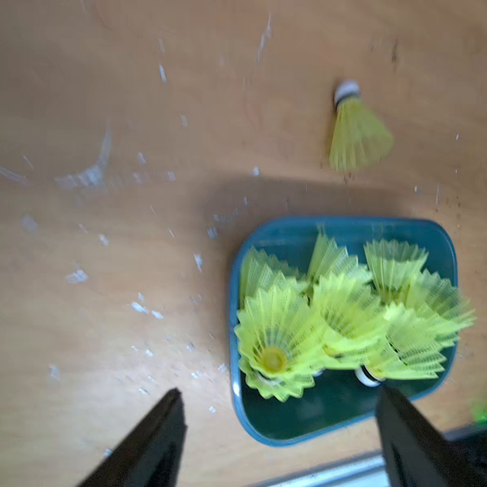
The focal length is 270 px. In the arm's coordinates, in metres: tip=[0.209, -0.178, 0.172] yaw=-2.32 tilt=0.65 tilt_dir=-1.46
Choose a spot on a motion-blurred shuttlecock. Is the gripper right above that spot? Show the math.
Motion-blurred shuttlecock: pixel (350, 308)
Where the gripper would land: (191, 306)
Gap right in the image ≈ 0.128 m
Gap up in the image ≈ -0.003 m
Image right, in the arm's axes = (cos(yaw), sin(yaw)) = (cos(-2.32), sin(-2.32)) = (-0.681, -0.732)
Image up, in the arm's axes = (-sin(yaw), cos(yaw)) = (0.732, -0.681)
Move = gap right × image right + gap up × image up = 0.128 × (-0.681, -0.732) + (-0.003) × (0.732, -0.681) = (-0.089, -0.092) m
Target = tip + move = (0.209, -0.178) + (-0.089, -0.092) = (0.120, -0.270) m
Length of the move = √((-0.089)² + (-0.092)²) = 0.128 m
Lined up (within 0.02 m)? 0.128 ≥ 0.02, so no
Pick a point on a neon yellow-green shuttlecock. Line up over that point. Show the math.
Neon yellow-green shuttlecock: pixel (395, 259)
Where the gripper would land: (191, 306)
Gap right in the image ≈ 0.197 m
Gap up in the image ≈ 0.037 m
Image right, in the arm's axes = (cos(yaw), sin(yaw)) = (cos(-2.32), sin(-2.32)) = (-0.681, -0.732)
Image up, in the arm's axes = (-sin(yaw), cos(yaw)) = (0.732, -0.681)
Move = gap right × image right + gap up × image up = 0.197 × (-0.681, -0.732) + 0.037 × (0.732, -0.681) = (-0.107, -0.169) m
Target = tip + move = (0.209, -0.178) + (-0.107, -0.169) = (0.102, -0.347) m
Length of the move = √((-0.107)² + (-0.169)²) = 0.200 m
Already lined up (within 0.02 m)? 0.200 ≥ 0.02, so no
